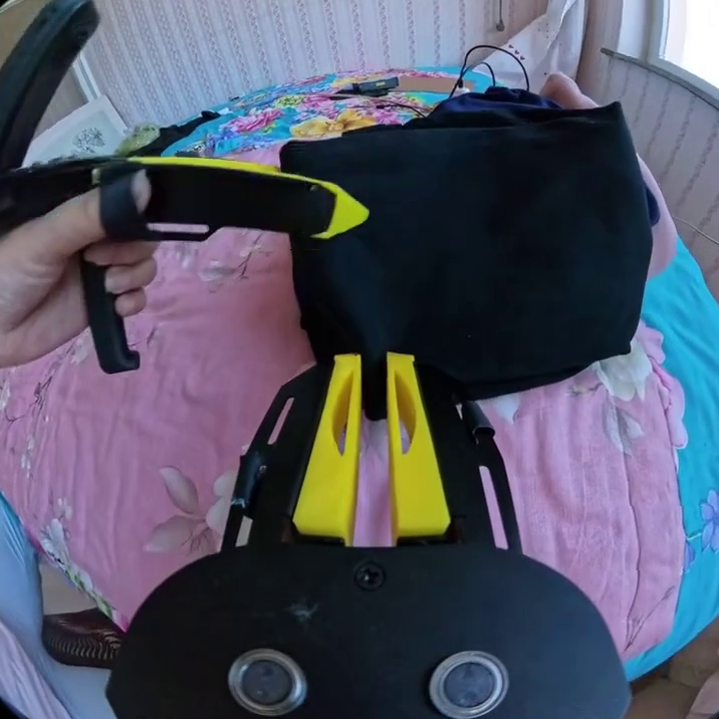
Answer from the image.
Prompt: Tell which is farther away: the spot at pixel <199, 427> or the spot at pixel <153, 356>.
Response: spot at pixel <153, 356>

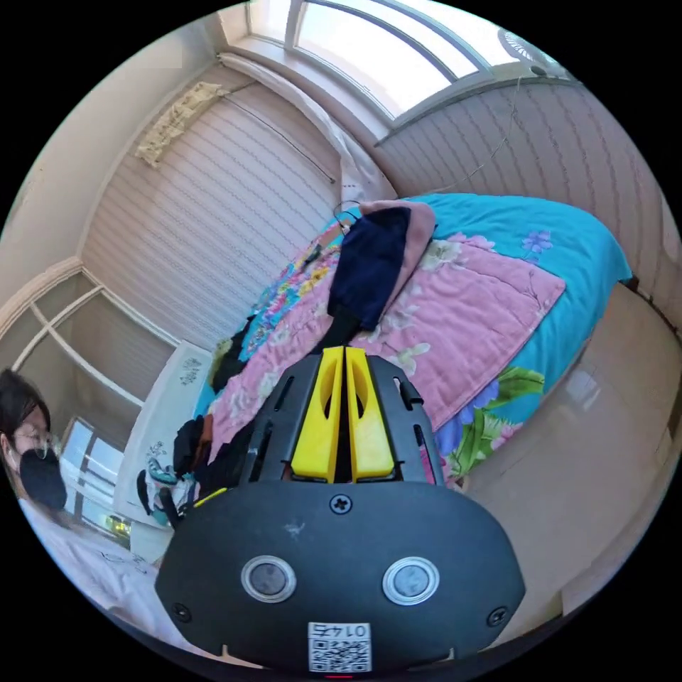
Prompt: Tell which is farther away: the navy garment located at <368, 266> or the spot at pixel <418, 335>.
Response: navy garment located at <368, 266>

